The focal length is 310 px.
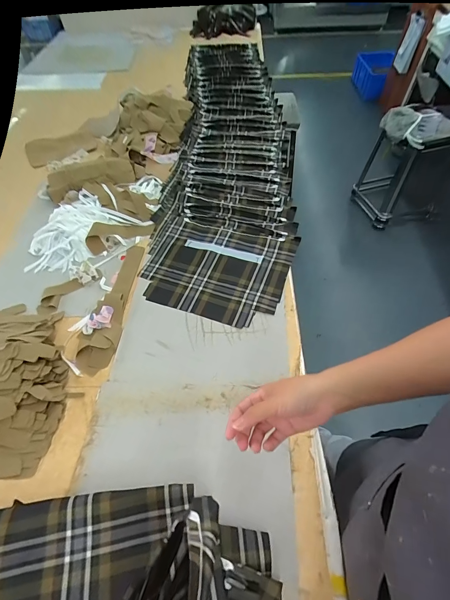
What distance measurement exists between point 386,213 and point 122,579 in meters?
1.722

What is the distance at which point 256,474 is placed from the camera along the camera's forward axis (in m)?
0.516

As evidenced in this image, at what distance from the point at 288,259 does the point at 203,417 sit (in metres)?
0.419

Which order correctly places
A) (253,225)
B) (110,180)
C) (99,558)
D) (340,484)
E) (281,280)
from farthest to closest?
1. (110,180)
2. (253,225)
3. (281,280)
4. (340,484)
5. (99,558)

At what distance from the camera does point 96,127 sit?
1165mm

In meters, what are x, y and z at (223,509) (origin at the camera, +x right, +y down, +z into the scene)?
(-0.003, 0.329, 0.482)

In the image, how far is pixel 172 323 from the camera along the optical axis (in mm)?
691

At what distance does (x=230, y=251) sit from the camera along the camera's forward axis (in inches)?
31.07

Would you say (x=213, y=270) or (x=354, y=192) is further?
(x=354, y=192)

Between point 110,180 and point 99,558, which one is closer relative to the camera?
point 99,558

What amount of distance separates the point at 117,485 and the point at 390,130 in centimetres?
163.7

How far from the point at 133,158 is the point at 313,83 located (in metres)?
1.717

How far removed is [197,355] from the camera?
647 millimetres

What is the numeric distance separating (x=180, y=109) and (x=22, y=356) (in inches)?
37.73

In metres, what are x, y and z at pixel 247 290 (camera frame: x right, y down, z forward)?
(0.053, -0.023, 0.725)

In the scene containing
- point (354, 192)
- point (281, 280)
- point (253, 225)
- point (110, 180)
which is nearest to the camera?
point (281, 280)

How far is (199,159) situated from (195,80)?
0.586 m

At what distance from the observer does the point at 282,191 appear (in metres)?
0.894

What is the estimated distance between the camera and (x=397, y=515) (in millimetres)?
293

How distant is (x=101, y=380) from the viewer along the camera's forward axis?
2.028ft

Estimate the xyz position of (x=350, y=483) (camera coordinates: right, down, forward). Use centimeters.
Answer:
(22.8, 33.4, 56.0)

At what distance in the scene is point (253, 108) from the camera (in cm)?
115.4

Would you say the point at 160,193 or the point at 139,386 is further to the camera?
the point at 160,193
